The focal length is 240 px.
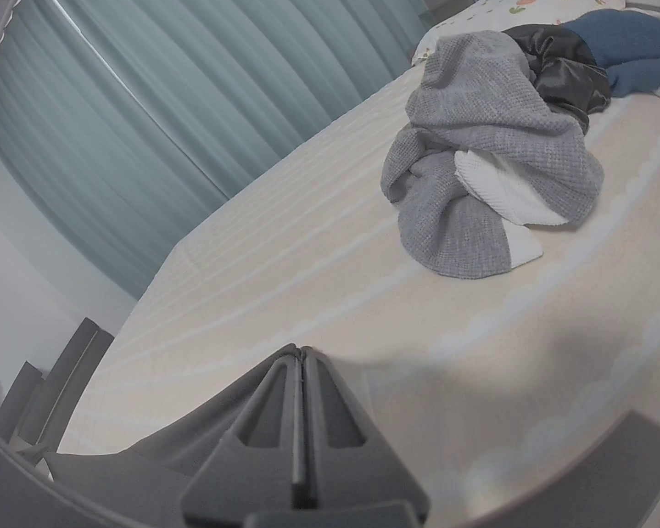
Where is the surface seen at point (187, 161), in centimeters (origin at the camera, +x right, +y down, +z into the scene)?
(-85.3, -60.6, 119.0)

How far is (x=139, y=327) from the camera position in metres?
0.622

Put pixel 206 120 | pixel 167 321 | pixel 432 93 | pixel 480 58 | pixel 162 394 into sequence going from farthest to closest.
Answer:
pixel 206 120
pixel 167 321
pixel 162 394
pixel 432 93
pixel 480 58

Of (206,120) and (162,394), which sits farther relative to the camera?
(206,120)

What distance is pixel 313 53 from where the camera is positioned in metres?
0.926

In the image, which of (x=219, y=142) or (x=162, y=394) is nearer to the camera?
(x=162, y=394)

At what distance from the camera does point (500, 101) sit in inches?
5.06

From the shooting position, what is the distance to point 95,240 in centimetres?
144.1

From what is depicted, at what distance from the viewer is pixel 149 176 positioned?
3.954 ft

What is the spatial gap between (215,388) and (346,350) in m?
0.175

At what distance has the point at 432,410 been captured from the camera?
0.431 ft

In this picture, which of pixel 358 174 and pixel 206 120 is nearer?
pixel 358 174

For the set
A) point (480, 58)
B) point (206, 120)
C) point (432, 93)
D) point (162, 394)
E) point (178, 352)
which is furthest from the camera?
point (206, 120)

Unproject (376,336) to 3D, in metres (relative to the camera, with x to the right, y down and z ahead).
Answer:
(0.037, 0.058, 0.188)

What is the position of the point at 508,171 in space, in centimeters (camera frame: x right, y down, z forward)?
(14.7, -6.8, 16.1)

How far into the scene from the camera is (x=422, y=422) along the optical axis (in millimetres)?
129

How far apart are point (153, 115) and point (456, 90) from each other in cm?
155.0

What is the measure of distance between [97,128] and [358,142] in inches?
66.43

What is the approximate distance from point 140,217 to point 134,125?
68.6 cm

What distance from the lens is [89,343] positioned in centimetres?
136.6

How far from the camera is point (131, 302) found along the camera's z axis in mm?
1873

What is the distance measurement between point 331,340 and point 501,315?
13.4 centimetres

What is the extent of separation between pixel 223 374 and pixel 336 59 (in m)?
1.382
